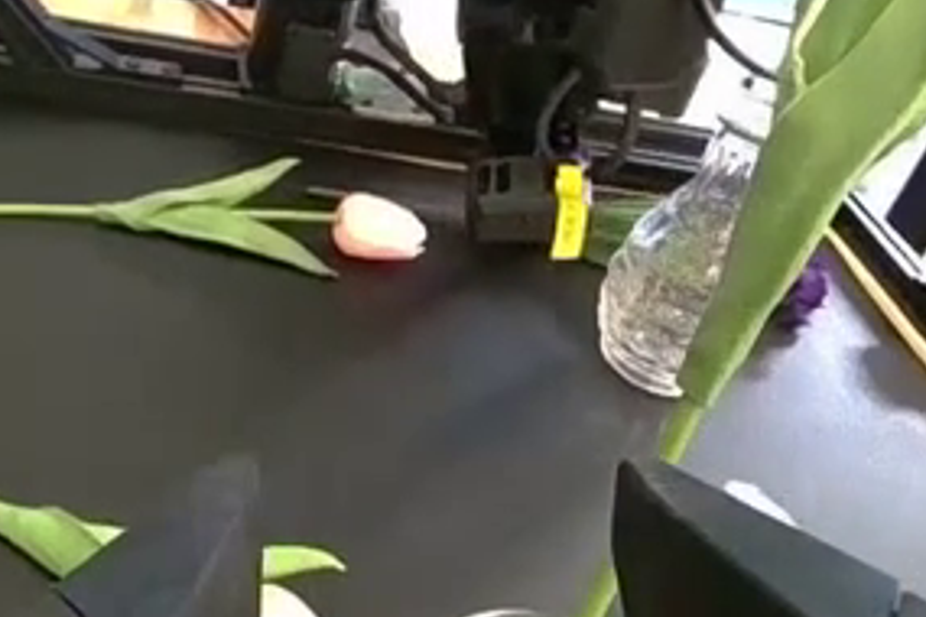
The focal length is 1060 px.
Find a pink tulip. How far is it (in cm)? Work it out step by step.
Location: (381, 235)
Edge pixels: (337, 219), (425, 241)
Apparent size = sqrt((425 - 337)^2 + (241 - 219)^2) = 91 px
Actual size ≈ 4.6 cm
Depth = focal length * actual size / apparent size = 1060 * 4.6 / 91 = 53.6 cm
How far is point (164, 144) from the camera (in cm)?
57.1
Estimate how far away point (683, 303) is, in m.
0.467
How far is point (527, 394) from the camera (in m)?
0.472
